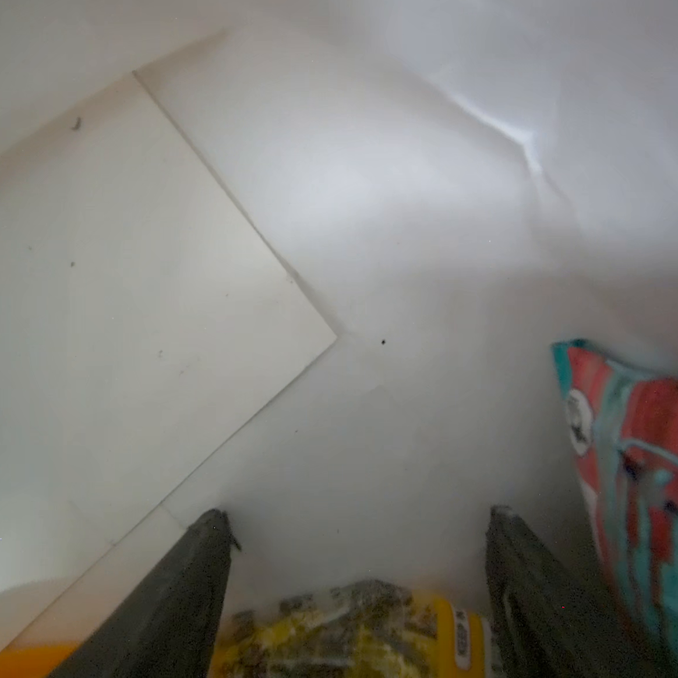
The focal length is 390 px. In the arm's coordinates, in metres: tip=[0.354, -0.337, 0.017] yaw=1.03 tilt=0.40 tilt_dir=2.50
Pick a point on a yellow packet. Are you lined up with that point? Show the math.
Yellow packet: at (332, 633)
Where the gripper would land: (348, 528)
Error right in the picture ≈ -0.004 m
Error up in the picture ≈ -0.018 m
Picture right, in the arm's axes = (cos(yaw), sin(yaw)) = (cos(1.03), sin(1.03)) = (0.515, 0.857)
Picture up, in the arm's axes = (-sin(yaw), cos(yaw)) = (-0.857, 0.515)
Move = error right · picture right + error up · picture up = -0.004 · (0.515, 0.857) + (-0.018) · (-0.857, 0.515) = (0.013, -0.013) m
Goal = tip + move = (0.354, -0.337) + (0.013, -0.013) = (0.367, -0.350) m
Distance to move = √(0.013² + (-0.013)²) = 0.018 m
Lined up (within 0.02 m)? 0.018 < 0.02, so yes
